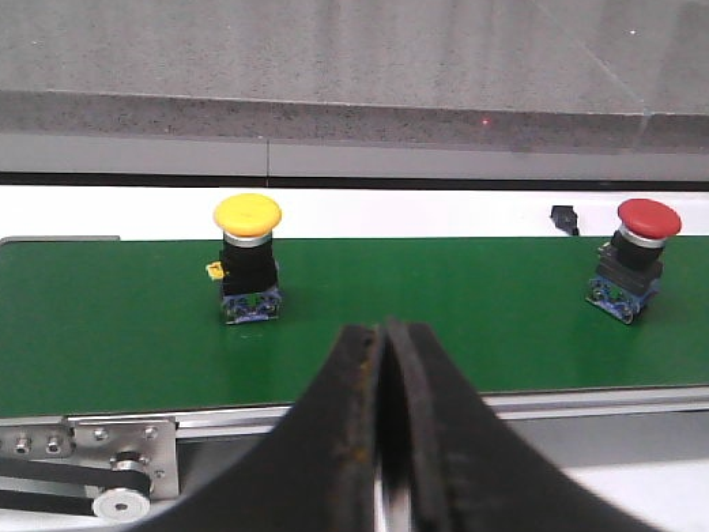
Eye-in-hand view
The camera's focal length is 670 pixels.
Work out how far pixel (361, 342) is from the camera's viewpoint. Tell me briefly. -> Along the camera's viewing axis, pixel (361, 342) is 111 mm out.
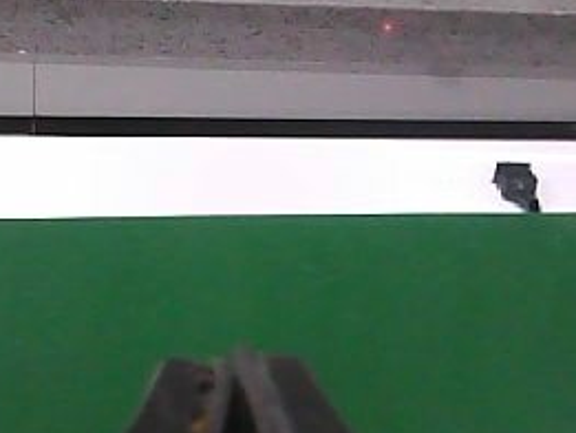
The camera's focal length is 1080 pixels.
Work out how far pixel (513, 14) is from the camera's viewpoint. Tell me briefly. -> Along the camera's viewing axis, pixel (513, 14) is 655 mm out.
